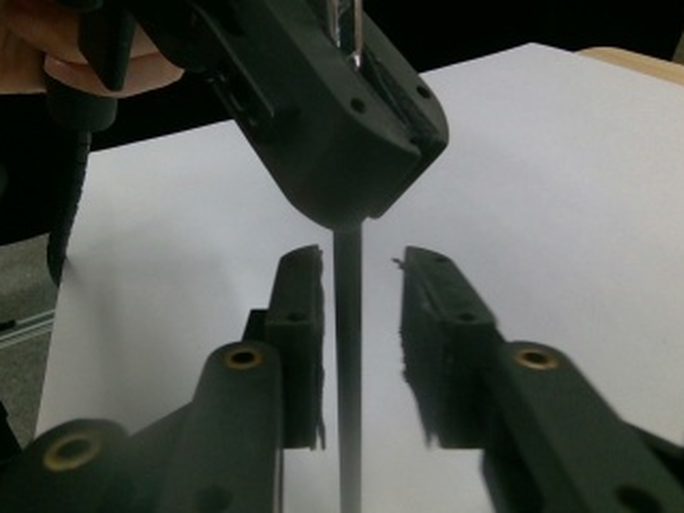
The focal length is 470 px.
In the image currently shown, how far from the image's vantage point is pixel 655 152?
32.3 cm

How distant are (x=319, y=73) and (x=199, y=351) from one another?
186 mm

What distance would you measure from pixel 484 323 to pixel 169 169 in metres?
0.362

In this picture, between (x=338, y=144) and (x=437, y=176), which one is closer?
(x=338, y=144)

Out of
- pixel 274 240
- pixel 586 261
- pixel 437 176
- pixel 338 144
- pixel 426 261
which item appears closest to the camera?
pixel 338 144

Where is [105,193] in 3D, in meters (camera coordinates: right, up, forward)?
(-0.193, 0.051, 0.369)

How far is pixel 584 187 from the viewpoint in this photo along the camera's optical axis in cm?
30.2

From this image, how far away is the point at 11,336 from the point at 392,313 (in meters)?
1.374

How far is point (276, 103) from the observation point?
0.254ft

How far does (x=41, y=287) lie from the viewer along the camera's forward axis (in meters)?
1.371

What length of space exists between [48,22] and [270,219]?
0.191m

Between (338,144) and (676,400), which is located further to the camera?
(676,400)

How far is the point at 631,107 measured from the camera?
0.378 metres

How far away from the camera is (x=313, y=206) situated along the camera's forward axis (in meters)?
0.083

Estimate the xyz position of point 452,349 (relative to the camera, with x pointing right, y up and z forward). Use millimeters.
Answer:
(18, -15, 76)

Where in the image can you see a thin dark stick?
(347,353)

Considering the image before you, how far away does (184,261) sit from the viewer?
0.285m

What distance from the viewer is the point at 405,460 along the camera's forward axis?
0.578 feet
